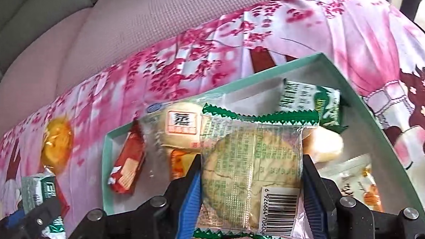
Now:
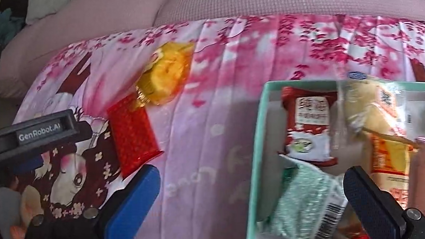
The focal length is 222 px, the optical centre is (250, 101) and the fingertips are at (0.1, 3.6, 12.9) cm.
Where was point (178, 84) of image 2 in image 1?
[67, 151]
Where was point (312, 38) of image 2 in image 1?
[153, 70]
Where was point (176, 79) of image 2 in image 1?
[63, 148]
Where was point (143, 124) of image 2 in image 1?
[56, 189]
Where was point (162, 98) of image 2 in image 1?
[60, 166]
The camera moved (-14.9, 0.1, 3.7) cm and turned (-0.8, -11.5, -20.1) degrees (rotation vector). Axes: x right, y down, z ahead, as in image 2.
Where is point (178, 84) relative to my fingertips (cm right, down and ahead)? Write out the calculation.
Match in image 1: (67, 151)
Lens distortion: too large to triangulate
Depth by eye ≈ 26.5 cm
Right of the camera ≈ -8.9 cm
Down from the camera ≈ -2.1 cm
From the fingertips = (right, down, depth) - fingertips = (-8.9, -2.1, 26.5) - (0.1, 3.6, 12.9) = (-9.0, -5.7, 13.6) cm
Between the fingers? no
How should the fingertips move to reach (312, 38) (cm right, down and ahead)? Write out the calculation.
Match in image 1: (153, 70)
Lens distortion: too large to triangulate
Depth by eye ≈ 30.2 cm
Right of the camera ≈ 9.0 cm
Down from the camera ≈ -9.1 cm
From the fingertips = (right, down, depth) - fingertips = (9.0, -9.1, 30.2) - (0.1, 3.6, 12.9) = (8.9, -12.7, 17.3) cm
Between the fingers? no
